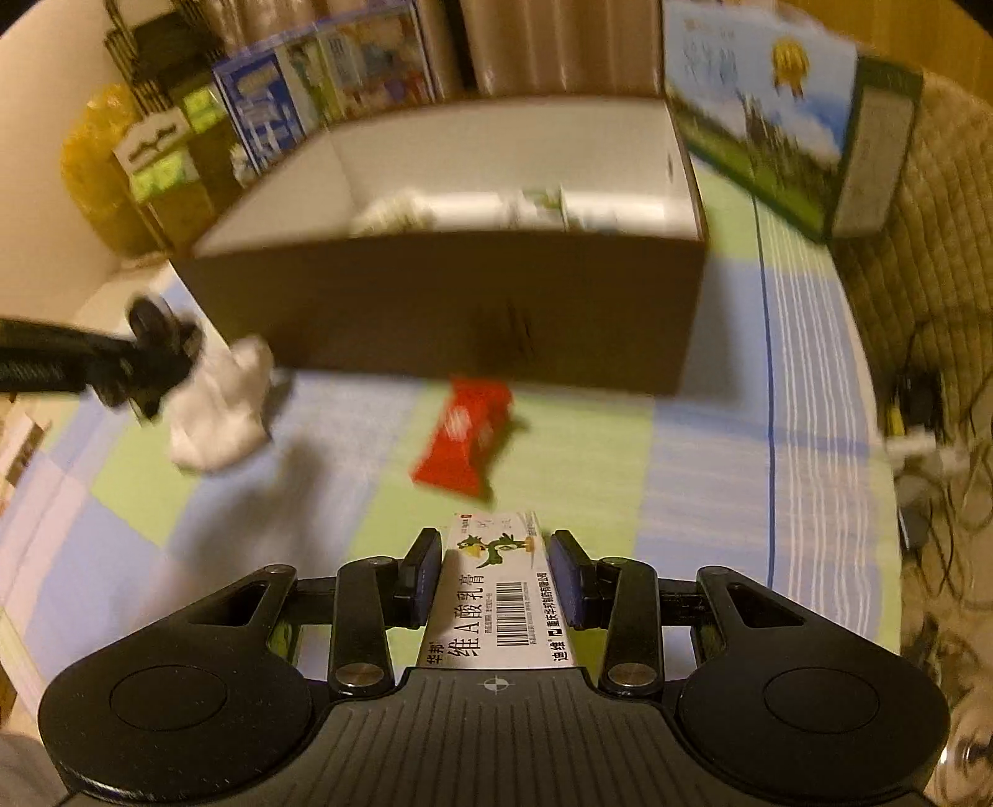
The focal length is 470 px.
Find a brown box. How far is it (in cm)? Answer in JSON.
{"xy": [447, 305], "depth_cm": 24.3}
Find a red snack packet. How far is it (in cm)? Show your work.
Location: (466, 444)
Edges: (444, 488), (483, 380)
Apparent size = sqrt((483 - 444)^2 + (488 - 380)^2) = 115 px
True size ≈ 6.5 cm
Distance from the camera = focal length * true size / apparent size = 470 * 6.5 / 115 = 26.6 cm
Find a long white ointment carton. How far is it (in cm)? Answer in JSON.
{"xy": [497, 590], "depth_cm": 11.1}
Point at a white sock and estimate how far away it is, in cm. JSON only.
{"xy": [218, 410], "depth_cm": 28.4}
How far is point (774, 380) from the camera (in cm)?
26.4
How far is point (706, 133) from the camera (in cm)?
40.2
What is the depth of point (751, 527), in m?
0.22
